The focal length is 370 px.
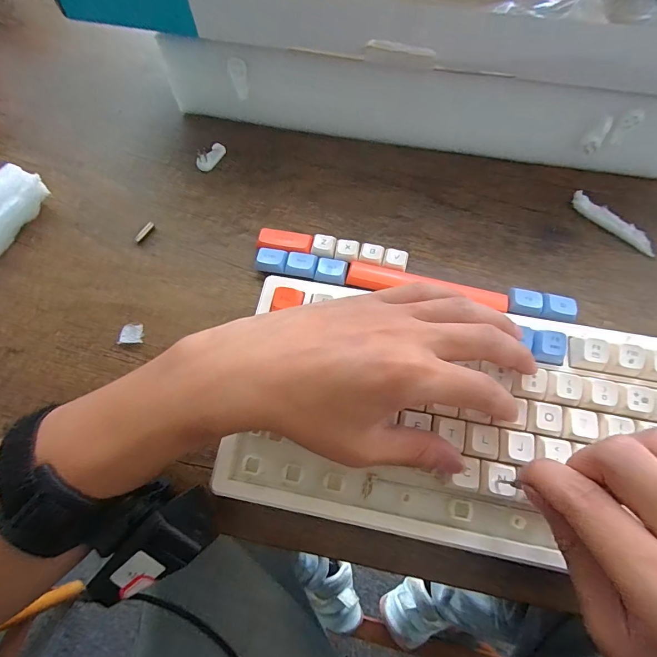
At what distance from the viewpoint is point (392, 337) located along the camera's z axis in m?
0.166

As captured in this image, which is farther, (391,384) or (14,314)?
(14,314)

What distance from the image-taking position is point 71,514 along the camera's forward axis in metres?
0.165

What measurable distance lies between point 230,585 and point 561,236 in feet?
1.451

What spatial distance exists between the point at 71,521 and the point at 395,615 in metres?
0.694

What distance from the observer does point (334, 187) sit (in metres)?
0.315

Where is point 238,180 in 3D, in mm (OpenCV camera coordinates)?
(-77, -128, 317)

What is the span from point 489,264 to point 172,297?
240 mm

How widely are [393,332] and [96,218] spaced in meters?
0.273

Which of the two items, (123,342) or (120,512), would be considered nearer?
(120,512)

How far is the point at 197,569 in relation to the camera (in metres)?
0.368

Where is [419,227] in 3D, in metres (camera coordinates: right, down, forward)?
(0.073, -0.081, 0.295)

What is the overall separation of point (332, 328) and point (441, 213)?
0.598ft

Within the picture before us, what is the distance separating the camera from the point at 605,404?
205 mm

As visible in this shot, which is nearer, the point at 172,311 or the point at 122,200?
the point at 172,311

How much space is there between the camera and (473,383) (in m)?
0.165

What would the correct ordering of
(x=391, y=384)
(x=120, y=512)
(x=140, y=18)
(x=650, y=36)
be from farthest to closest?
(x=140, y=18) → (x=650, y=36) → (x=120, y=512) → (x=391, y=384)

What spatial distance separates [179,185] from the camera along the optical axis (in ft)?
1.018

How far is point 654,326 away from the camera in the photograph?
0.856 ft

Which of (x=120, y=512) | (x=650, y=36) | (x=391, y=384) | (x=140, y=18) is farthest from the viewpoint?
(x=140, y=18)

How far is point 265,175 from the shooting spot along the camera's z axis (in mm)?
319

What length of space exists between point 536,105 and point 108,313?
0.363 meters

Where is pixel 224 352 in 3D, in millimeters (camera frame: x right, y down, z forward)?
(-47, 11, 164)
